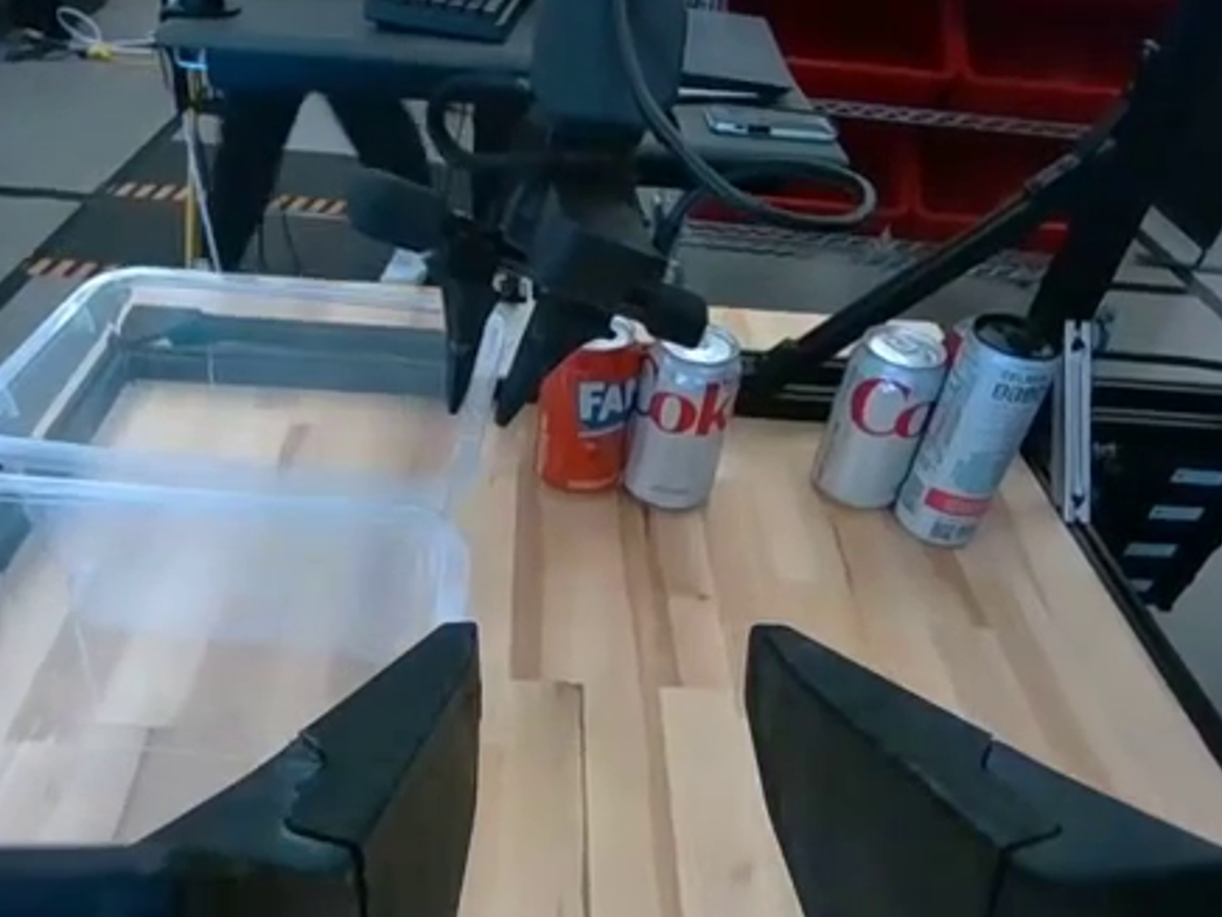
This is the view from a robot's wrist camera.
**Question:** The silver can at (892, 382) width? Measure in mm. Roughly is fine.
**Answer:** about 61mm

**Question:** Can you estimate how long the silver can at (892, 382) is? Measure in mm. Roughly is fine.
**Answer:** about 132mm

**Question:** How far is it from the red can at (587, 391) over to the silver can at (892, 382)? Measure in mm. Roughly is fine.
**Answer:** about 204mm

